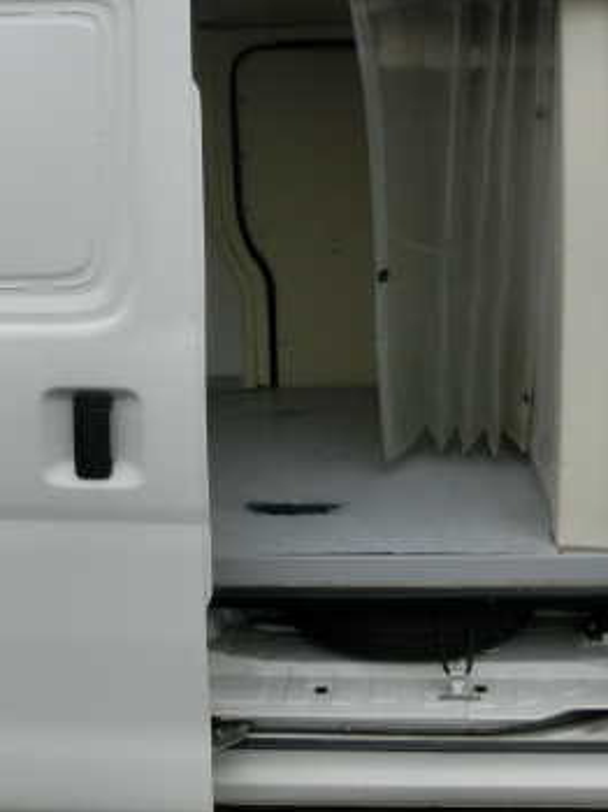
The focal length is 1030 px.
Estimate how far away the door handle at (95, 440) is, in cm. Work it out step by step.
Edge pixels: (93, 390), (93, 480)
Physical span ~ 13.9 cm
Apparent span = 480 - 390 = 90 px
Depth = focal length * physical span / apparent span = 1030 * 13.9 / 90 = 159.1 cm
